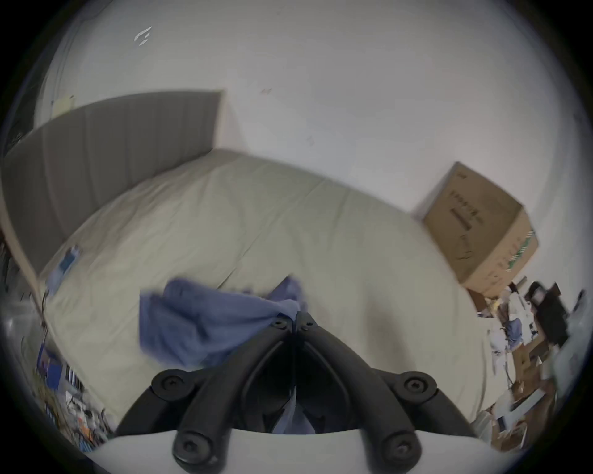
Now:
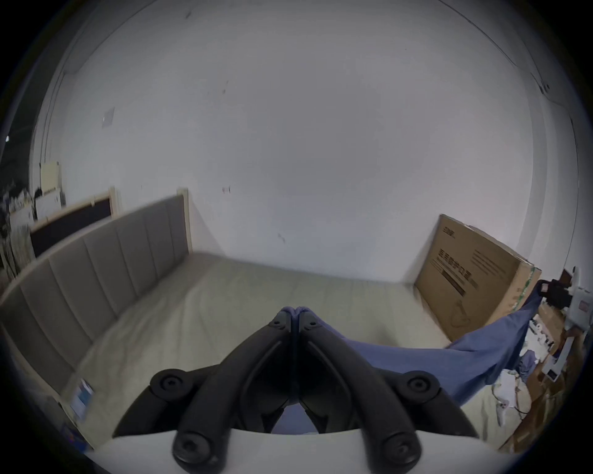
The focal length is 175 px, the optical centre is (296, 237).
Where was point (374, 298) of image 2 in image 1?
[388, 213]
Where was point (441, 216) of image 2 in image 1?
[456, 163]
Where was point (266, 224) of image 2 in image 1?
[297, 126]
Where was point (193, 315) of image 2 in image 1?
[218, 183]
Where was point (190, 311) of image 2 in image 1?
[215, 181]
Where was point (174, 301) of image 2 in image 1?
[198, 174]
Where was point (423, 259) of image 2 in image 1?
[434, 199]
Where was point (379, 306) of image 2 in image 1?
[393, 219]
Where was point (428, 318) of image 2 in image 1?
[435, 246]
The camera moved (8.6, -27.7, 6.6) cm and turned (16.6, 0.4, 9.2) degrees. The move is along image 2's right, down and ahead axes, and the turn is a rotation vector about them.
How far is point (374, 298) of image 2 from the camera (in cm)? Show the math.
Match in image 1: (388, 213)
Lens distortion: too large to triangulate
Depth ≈ 83.0 cm
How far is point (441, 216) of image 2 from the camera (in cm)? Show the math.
Match in image 1: (456, 163)
Lens distortion: too large to triangulate
Depth ≈ 82.7 cm
